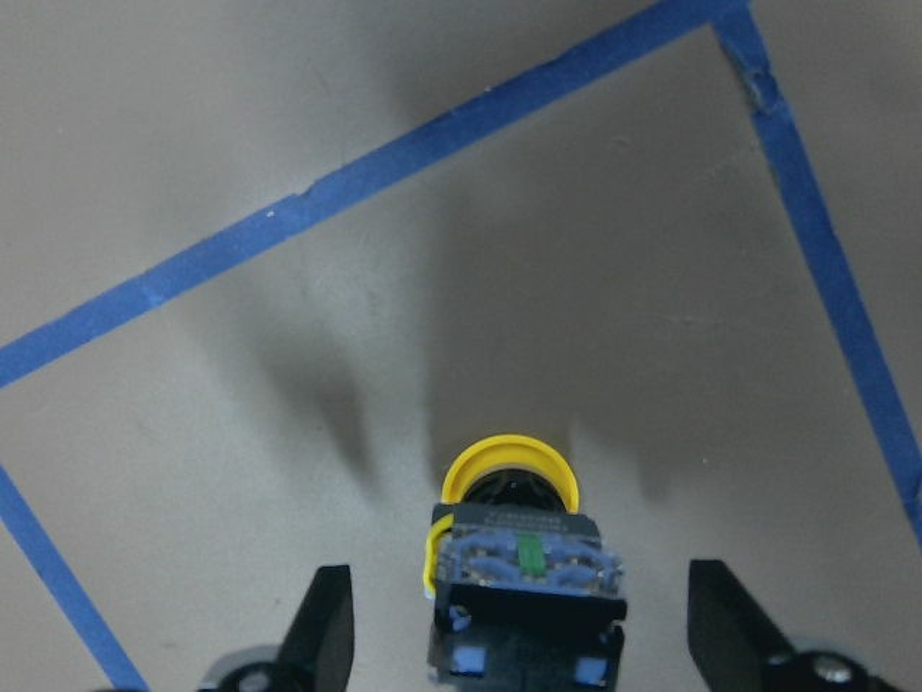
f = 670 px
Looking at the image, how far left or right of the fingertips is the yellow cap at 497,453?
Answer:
0.003 metres left
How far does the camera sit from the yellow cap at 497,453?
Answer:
~0.188 metres
